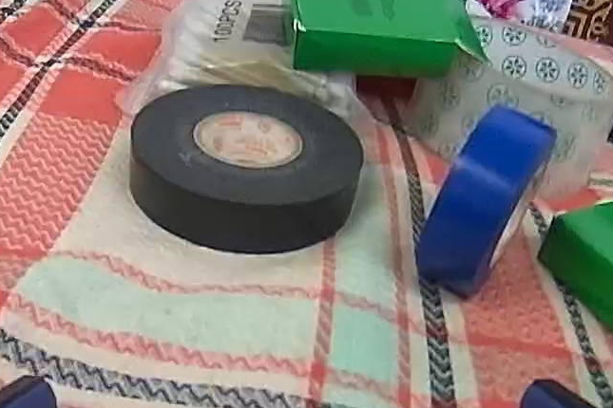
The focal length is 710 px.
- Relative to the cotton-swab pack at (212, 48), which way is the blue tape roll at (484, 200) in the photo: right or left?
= right
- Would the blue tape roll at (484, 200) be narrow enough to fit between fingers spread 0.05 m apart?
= Yes
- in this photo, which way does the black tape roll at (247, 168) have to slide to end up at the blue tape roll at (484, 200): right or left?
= right
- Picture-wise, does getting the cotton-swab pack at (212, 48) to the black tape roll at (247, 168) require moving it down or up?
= down
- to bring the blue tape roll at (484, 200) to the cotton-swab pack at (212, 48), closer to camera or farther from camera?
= farther
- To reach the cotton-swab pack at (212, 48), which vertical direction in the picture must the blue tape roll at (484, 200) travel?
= up
